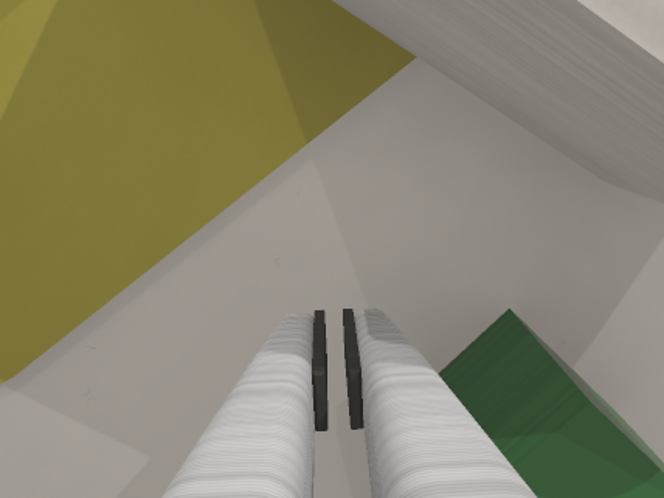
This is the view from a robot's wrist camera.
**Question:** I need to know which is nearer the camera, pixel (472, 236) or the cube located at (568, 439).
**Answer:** The cube located at (568, 439) sits closer.

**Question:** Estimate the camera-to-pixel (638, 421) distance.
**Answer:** Roughly 0.151 meters from the viewpoint.

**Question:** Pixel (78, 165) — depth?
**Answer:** I'd say 0.126 meters.

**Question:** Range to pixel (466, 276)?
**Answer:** It's 0.139 meters away.

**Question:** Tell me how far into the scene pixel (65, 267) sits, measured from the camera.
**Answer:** It's 0.132 meters away.

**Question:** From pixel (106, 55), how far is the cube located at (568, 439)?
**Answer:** I get 0.115 meters.

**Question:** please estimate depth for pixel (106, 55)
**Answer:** Approximately 0.120 meters.

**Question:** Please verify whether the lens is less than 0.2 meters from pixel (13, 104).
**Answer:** yes

